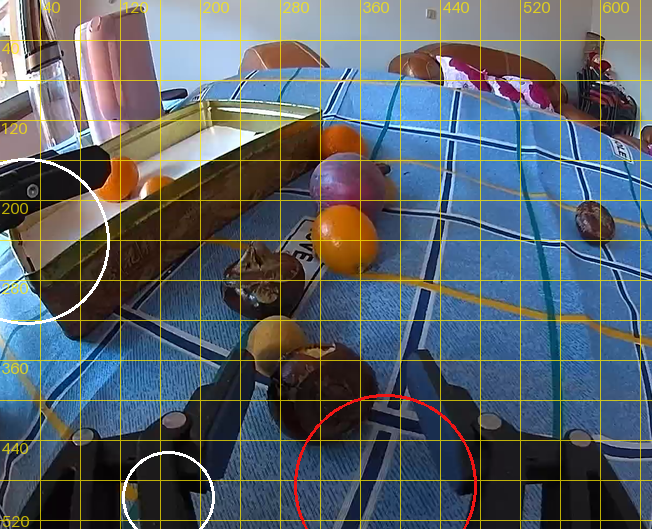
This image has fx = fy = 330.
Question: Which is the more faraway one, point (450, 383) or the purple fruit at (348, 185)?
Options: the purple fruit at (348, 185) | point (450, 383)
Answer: the purple fruit at (348, 185)

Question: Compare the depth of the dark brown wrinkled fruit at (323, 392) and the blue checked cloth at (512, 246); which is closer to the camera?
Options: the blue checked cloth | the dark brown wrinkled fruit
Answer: the dark brown wrinkled fruit

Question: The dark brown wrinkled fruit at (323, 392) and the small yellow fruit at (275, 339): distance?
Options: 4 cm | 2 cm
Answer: 4 cm

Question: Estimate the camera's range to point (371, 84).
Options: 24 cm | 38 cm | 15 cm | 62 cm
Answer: 38 cm

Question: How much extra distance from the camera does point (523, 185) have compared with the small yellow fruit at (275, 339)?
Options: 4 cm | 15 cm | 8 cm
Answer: 15 cm

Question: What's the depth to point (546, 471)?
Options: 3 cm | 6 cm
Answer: 6 cm

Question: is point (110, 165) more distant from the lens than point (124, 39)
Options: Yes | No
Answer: No

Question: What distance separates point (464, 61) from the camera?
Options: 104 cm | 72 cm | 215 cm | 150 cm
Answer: 215 cm

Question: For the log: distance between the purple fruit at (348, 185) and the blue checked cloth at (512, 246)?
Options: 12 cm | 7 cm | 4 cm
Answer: 12 cm

